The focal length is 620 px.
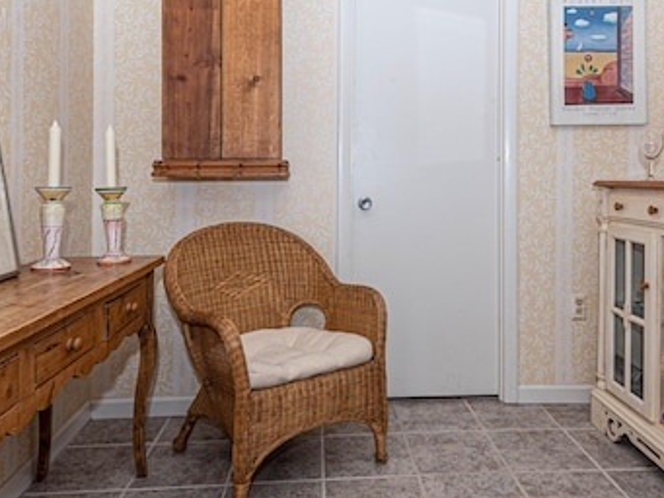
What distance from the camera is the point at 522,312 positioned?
3.01 metres

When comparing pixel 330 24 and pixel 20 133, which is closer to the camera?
pixel 20 133

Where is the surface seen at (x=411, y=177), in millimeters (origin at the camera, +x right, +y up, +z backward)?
(402, 354, -3009)

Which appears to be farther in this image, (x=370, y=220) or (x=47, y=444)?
(x=370, y=220)

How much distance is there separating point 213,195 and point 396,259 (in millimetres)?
922

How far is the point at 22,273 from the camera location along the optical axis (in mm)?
2083

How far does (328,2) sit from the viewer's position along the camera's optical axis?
2911 mm

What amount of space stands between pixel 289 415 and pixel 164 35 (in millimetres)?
1619

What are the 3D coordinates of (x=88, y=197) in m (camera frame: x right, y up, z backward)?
(-1.09, 0.25, -3.02)

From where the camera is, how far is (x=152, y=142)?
3.00 meters

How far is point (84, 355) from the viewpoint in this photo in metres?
1.83

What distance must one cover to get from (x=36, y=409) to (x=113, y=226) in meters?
0.92

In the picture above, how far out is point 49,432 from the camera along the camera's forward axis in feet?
8.26

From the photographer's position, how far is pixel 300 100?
9.72 feet

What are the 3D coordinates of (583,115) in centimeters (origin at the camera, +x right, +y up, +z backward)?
(124, 66, -286)

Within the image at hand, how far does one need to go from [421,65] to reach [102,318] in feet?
6.06

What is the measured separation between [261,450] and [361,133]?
5.01 ft

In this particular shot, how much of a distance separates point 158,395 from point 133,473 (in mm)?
615

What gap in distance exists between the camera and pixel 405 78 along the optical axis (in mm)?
2960

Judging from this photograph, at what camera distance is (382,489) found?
2.28 meters

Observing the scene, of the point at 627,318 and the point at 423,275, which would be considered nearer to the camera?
the point at 627,318
